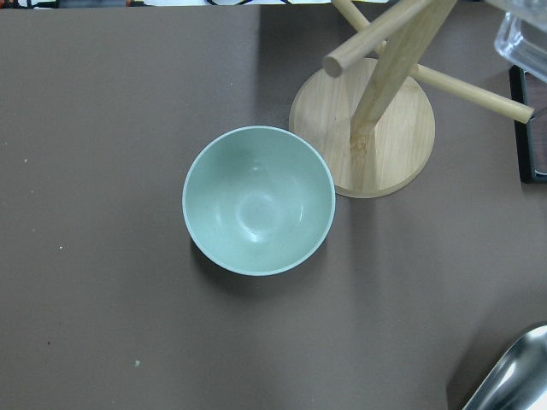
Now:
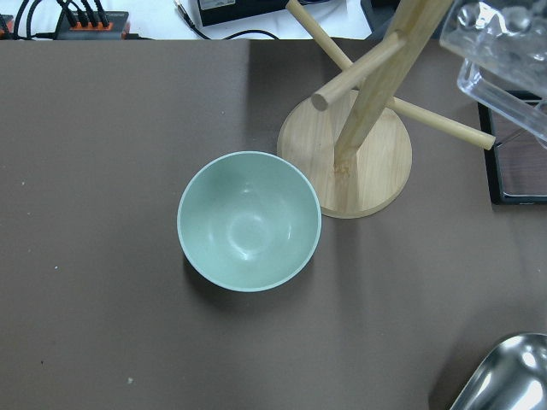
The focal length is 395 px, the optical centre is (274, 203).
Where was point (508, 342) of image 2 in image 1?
[535, 331]
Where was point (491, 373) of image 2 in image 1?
[515, 363]
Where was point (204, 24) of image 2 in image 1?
out of view
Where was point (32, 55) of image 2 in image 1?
[32, 25]
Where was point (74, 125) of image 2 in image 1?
[76, 99]
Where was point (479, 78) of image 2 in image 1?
[520, 38]
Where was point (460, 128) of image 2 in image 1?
[493, 98]
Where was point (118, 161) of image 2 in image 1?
[122, 137]
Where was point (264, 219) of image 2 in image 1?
[275, 198]
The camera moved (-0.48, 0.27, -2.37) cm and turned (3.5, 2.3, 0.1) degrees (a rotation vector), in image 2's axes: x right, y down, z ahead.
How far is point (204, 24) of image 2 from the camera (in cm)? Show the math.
Match in image 1: out of view, so can't triangulate
Depth by eye ≈ 59.4 cm
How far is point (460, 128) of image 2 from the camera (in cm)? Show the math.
Match in image 1: (493, 98)
Lens distortion: small
Without the rotation = (493, 98) rotated by (-3.5, -2.3, -0.1) degrees = (470, 125)
Parallax in x = 470 - 460 = 10 px
Pixels from centre = 470 - 274 = 196 px
Depth = (focal length * move right - pixels from centre * move ahead) / parallax = (395 * (-0.48) - 196 * (-2.37)) / 10 = (-189.6 - (-464.52)) / 10 = 274.92 / 10 = 27.5 cm
